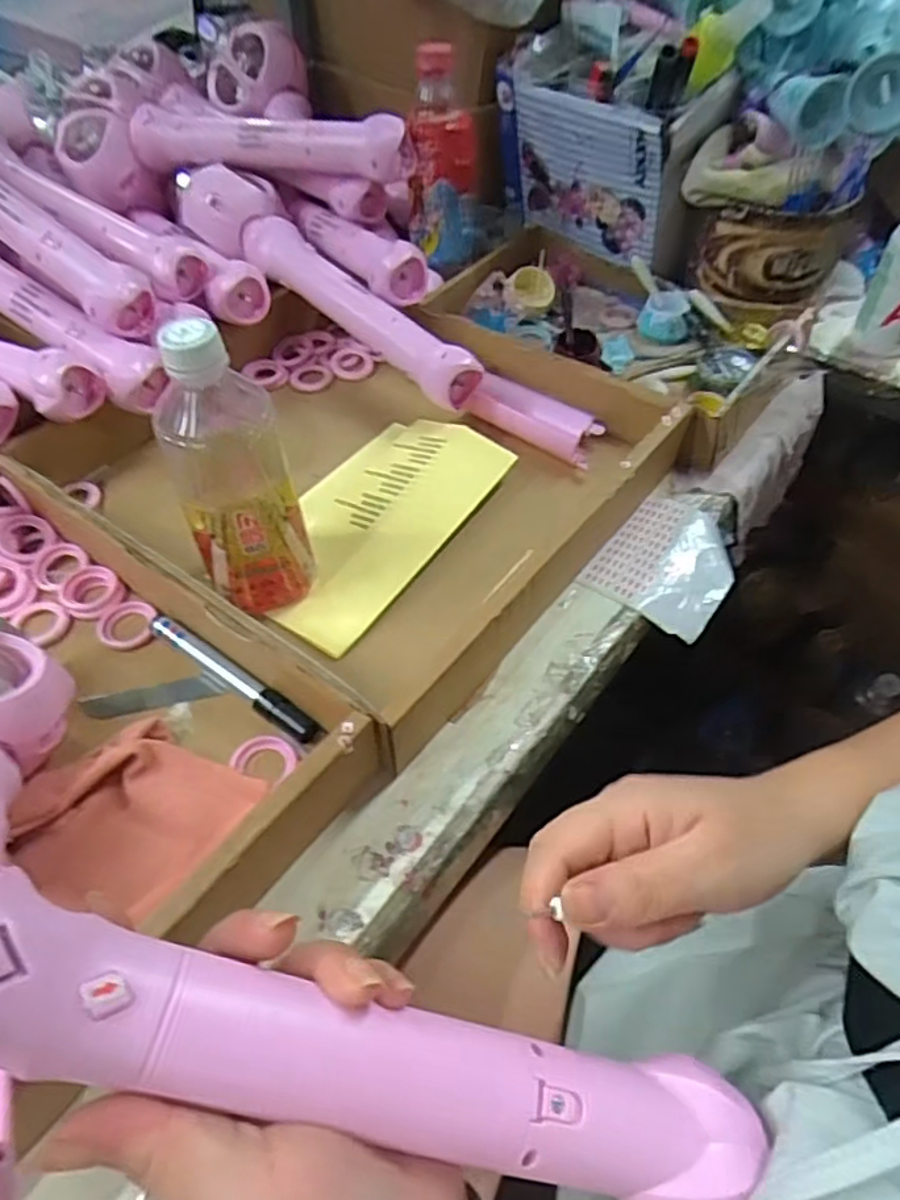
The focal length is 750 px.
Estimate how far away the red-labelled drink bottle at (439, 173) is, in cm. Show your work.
Opposite edges: (442, 42), (442, 276)
True size ≈ 20.9 cm
Size in pixels = 276 − 42 = 234 px
Depth = focal length × true size ÷ size in pixels = 750 × 20.9 ÷ 234 = 67.0 cm
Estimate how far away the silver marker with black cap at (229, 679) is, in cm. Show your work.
Opposite edges: (156, 617), (318, 740)
True size ≈ 12.3 cm
Size in pixels = √((318 − 156)² + (740 − 617)²) = 203 px
Depth = focal length × true size ÷ size in pixels = 750 × 12.3 ÷ 203 = 45.4 cm
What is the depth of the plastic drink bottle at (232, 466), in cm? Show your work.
Opposite edges: (174, 319), (280, 610)
True size ≈ 18.3 cm
Size in pixels = √((280 − 174)² + (610 − 319)²) = 310 px
Depth = focal length × true size ÷ size in pixels = 750 × 18.3 ÷ 310 = 44.3 cm
